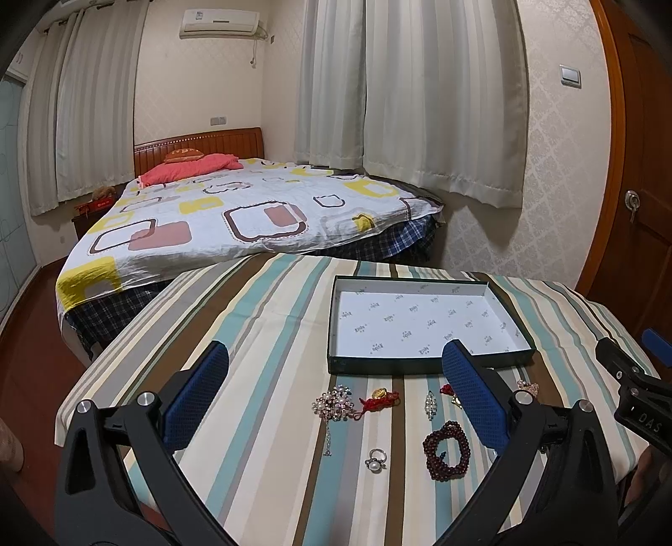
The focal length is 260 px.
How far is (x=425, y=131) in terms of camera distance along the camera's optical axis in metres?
0.93

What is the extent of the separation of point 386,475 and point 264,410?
0.16 meters

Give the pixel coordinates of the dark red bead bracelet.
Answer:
(446, 450)

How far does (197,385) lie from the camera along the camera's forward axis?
0.253ft

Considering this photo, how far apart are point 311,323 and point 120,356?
343 mm

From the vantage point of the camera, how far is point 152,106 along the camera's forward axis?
1606 mm

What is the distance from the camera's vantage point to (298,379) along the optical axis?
316mm

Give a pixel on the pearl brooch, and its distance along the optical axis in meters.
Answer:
(333, 404), 0.281 meters

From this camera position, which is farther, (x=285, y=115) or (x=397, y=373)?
(x=285, y=115)

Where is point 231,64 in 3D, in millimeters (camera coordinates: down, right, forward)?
(-2155, -1092, 1879)

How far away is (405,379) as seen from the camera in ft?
1.05

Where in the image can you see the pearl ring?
[375, 458]

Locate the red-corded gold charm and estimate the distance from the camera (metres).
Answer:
[380,394], 0.292 metres

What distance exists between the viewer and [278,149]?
7.635ft

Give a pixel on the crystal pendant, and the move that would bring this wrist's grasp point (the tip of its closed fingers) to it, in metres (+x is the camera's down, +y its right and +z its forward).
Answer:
(430, 404), offset (0.131, 0.118, 0.147)

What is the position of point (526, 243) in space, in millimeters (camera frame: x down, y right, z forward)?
(-112, 768, 833)

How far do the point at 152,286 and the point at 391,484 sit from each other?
2.110 ft

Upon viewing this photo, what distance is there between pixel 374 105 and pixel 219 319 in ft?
4.01

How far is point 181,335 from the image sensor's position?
0.37 meters

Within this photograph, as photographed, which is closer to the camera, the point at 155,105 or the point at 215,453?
the point at 215,453

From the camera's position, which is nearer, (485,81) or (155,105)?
(485,81)

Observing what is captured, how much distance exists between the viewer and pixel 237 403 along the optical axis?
273 millimetres
